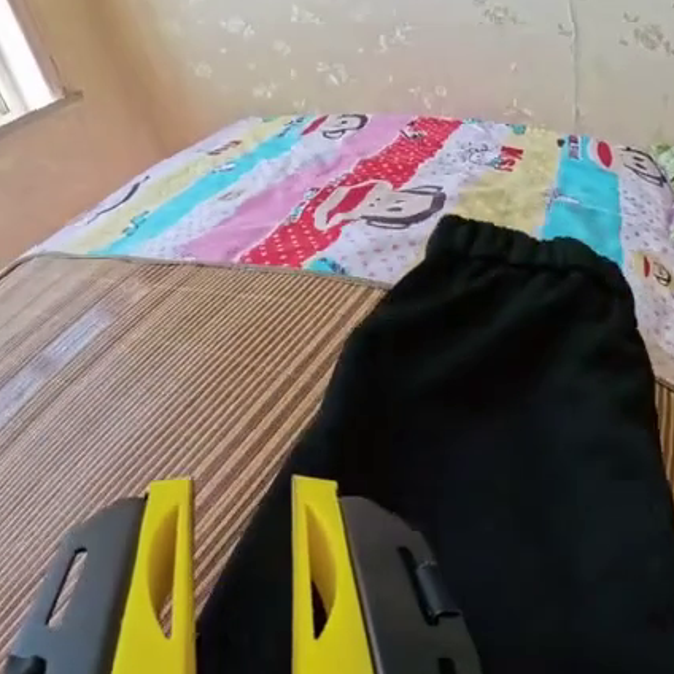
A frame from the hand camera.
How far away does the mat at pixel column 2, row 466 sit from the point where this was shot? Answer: 33.1cm
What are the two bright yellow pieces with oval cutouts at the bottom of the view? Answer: They are the fingertips of the gripper.
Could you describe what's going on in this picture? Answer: A black garment with a gathered elastic waistband is spread out on a brown striped mat, with a colorful cartoon-print fabric behind it. The two yellow-tipped jaws of a gripper reach in from the bottom edge. Behind everything is a wall with a pale floral pattern, and part of a window shows at the upper left.
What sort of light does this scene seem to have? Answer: Soft daylight
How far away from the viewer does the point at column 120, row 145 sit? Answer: 136.2cm
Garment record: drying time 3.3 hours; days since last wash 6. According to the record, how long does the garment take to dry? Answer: The garment takes 3.3 hours to dry.
